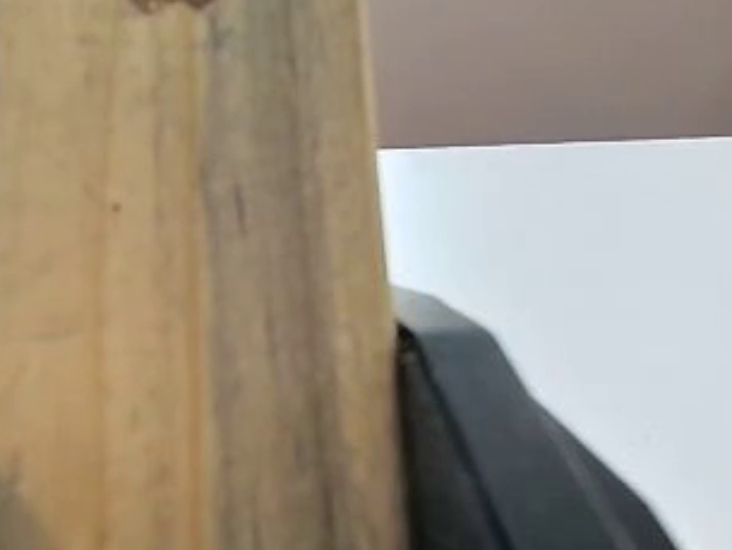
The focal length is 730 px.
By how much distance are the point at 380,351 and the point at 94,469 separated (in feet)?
0.101

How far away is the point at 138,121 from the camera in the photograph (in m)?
0.077

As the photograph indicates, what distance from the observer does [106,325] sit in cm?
7.1

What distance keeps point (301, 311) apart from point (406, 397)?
1.4 cm

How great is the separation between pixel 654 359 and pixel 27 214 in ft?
1.709

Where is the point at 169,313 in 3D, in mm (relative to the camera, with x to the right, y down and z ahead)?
(-20, 4, 72)

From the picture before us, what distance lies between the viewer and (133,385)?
0.070m

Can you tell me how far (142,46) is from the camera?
0.079 metres

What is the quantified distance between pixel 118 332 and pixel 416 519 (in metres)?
0.034

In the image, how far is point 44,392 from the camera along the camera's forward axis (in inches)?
2.67

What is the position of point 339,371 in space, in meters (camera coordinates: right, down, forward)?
(-0.003, 0.010, 0.075)

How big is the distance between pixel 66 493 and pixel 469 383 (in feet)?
0.130

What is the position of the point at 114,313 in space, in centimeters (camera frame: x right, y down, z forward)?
(-2.5, 0.4, 7.1)

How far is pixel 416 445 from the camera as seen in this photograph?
0.074m

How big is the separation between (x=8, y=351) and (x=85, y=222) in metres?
0.016

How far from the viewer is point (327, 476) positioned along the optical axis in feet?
0.235

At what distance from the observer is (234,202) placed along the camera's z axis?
77 mm

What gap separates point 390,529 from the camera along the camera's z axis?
0.072 m
